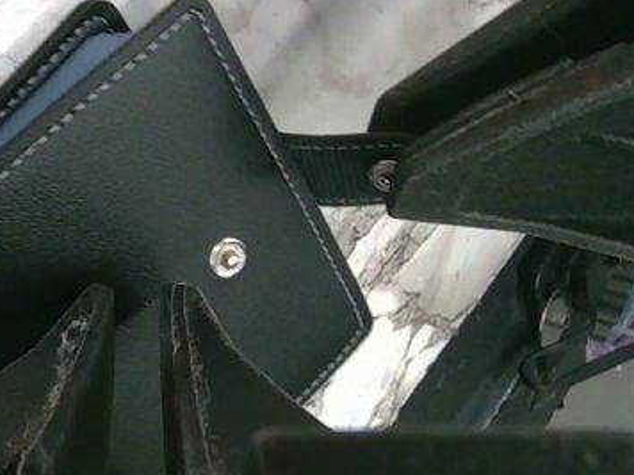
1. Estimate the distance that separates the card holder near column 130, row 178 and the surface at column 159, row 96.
1.7 centimeters.
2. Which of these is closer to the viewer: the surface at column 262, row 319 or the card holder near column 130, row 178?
The card holder near column 130, row 178.
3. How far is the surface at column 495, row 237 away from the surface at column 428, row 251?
5.3 centimeters.
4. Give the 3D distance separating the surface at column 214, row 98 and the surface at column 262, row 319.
5.4 centimeters.
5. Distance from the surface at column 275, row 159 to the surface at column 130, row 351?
5.1 centimeters.
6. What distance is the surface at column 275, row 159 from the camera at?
16.6 centimeters.
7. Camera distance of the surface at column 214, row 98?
15.2 centimeters.
